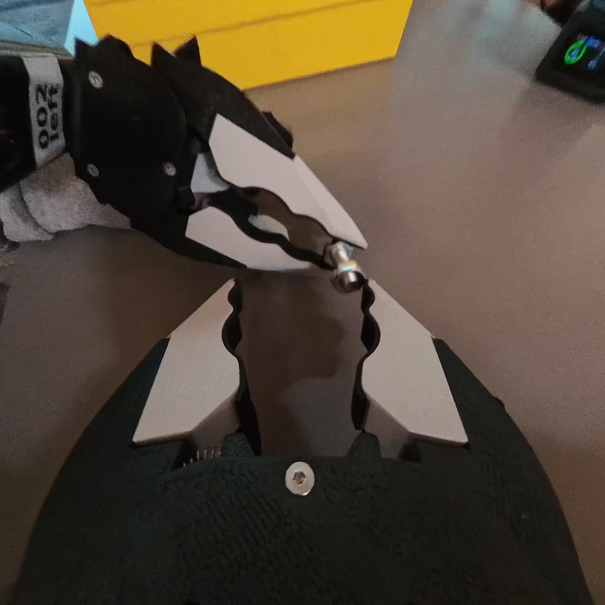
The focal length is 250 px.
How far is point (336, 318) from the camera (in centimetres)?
17.2

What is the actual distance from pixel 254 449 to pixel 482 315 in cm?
16.8

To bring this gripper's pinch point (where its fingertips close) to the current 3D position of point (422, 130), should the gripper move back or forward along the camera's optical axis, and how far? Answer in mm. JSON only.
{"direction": "forward", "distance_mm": 87}

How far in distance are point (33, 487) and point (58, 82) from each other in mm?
200

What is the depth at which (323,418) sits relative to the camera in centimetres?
14.9

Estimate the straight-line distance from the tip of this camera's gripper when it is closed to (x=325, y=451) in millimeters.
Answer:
98

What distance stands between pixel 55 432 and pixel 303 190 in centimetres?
19.9

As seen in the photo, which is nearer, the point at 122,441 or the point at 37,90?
the point at 122,441

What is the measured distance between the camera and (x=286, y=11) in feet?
0.723

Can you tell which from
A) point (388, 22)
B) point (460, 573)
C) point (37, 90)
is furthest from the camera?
point (388, 22)

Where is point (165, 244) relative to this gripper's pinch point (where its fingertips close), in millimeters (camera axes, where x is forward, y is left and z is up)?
(1, 83, 22)

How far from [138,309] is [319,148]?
0.206m

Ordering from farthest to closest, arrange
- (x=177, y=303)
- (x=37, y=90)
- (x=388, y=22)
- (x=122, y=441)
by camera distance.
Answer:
1. (x=388, y=22)
2. (x=177, y=303)
3. (x=37, y=90)
4. (x=122, y=441)

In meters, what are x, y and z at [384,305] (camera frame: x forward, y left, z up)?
(0.108, -0.035, -0.001)

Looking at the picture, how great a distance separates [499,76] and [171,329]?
0.402 m

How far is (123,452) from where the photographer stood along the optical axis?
0.191 feet

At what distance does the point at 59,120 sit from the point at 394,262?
0.198m

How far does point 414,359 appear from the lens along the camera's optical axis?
0.270 feet

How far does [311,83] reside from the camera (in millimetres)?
273

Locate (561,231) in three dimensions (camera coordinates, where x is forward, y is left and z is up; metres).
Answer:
(0.193, -0.197, 0.054)

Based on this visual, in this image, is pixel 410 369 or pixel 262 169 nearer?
pixel 410 369

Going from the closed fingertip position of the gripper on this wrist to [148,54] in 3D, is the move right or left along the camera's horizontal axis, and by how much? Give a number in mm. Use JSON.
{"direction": "left", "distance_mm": 133}

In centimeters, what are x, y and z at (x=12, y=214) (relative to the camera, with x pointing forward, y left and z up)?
(17.4, 19.9, 6.1)

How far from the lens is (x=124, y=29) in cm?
20.2

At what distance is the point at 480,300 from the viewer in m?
0.174

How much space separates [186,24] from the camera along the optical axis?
0.210 m

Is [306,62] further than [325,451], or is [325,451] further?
[306,62]
